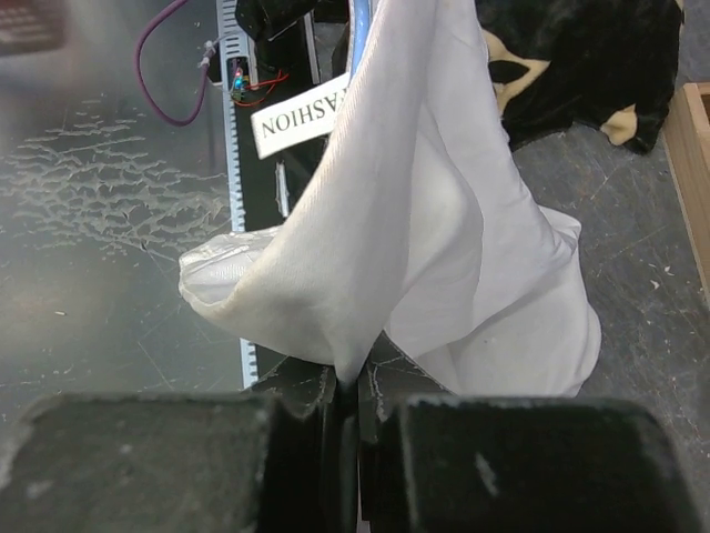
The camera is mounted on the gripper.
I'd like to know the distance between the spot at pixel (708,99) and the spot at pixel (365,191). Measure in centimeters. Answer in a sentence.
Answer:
The distance from the spot at pixel (708,99) to the spot at pixel (365,191) is 61.7 centimeters.
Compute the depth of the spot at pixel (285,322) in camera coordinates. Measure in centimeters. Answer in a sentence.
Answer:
By my estimate, the spot at pixel (285,322) is 8.6 centimeters from the camera.
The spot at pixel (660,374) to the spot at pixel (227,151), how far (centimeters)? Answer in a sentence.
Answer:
The spot at pixel (227,151) lies at a distance from the spot at pixel (660,374) of about 56.3 centimeters.
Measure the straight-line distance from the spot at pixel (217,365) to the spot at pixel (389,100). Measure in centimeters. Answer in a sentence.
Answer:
distance from the spot at pixel (217,365) to the spot at pixel (389,100) is roughly 44.0 centimeters
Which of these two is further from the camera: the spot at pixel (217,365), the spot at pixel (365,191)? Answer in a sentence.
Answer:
Out of the spot at pixel (217,365) and the spot at pixel (365,191), the one further from the camera is the spot at pixel (217,365).
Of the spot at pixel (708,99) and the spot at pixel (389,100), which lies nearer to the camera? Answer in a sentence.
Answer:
Between the spot at pixel (708,99) and the spot at pixel (389,100), the one closer to the camera is the spot at pixel (389,100).
